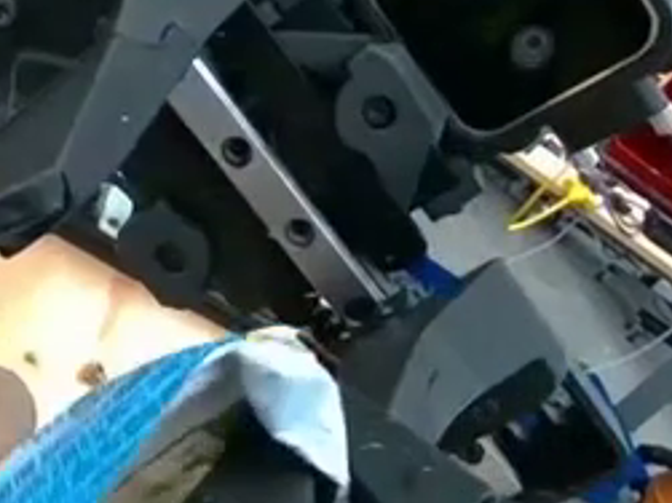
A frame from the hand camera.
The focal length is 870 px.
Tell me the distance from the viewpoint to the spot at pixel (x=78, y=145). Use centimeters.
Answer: 10.5 centimeters
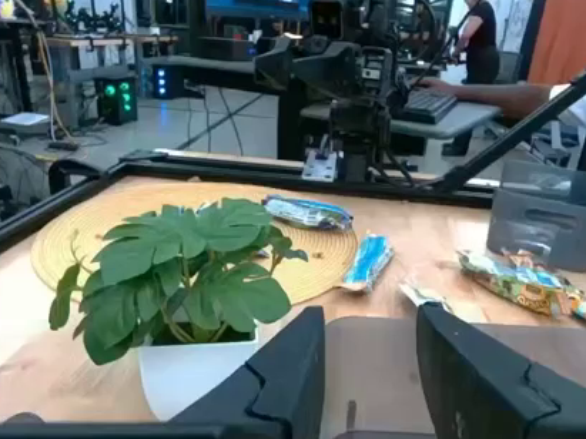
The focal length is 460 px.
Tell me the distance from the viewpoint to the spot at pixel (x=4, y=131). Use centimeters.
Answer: 398.3 centimeters
